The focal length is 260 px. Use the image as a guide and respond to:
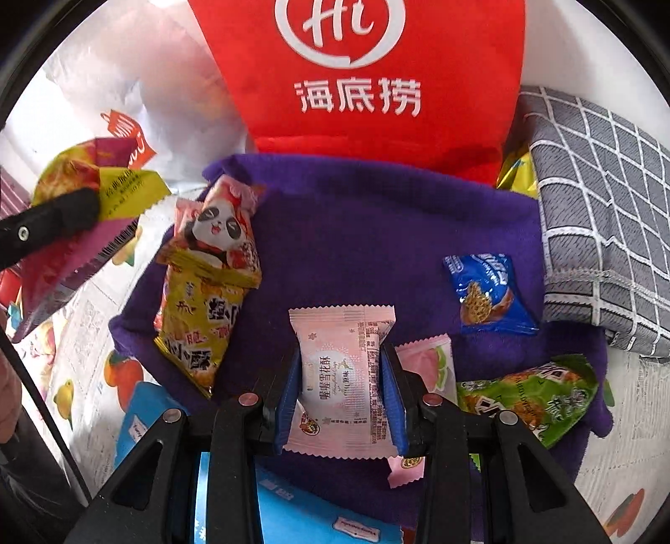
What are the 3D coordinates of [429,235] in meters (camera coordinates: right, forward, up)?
(0.064, 0.175, 0.035)

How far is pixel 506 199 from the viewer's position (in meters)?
0.147

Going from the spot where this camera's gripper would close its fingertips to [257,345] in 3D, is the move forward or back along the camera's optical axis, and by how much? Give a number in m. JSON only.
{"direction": "forward", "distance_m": 0.033}

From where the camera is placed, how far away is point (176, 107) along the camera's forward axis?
16.6 centimetres

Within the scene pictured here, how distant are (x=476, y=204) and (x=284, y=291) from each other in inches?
5.90

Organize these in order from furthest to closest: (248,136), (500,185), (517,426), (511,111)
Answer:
(248,136)
(500,185)
(511,111)
(517,426)

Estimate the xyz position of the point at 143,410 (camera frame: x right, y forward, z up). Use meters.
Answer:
(-0.105, 0.095, -0.067)

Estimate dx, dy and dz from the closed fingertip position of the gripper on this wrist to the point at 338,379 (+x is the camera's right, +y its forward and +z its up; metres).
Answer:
(-0.002, -0.026, -0.003)

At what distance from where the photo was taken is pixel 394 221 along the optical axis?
0.613 ft

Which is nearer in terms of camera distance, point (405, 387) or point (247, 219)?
point (405, 387)

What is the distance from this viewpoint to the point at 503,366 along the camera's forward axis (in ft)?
0.410

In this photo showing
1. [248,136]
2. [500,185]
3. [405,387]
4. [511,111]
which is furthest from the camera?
[248,136]

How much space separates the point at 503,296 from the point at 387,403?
98 mm

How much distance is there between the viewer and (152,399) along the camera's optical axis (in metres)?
0.100

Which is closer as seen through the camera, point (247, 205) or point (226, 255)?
point (226, 255)

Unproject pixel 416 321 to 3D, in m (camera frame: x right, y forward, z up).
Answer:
(0.047, 0.152, -0.022)

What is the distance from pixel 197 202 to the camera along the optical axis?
20.0cm

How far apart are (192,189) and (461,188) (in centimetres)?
30.4

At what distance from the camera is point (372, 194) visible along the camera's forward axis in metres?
0.192

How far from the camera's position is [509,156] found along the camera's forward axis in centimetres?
16.0

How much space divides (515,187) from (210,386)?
0.259 metres

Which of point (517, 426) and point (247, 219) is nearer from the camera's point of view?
point (517, 426)

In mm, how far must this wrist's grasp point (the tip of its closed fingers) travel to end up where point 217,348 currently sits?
79

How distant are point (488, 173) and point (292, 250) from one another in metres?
0.163

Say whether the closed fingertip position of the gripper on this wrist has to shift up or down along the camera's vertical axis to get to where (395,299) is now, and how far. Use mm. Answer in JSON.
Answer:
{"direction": "up", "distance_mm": 27}

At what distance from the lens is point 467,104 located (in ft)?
0.389

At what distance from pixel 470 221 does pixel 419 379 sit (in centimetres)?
12.7
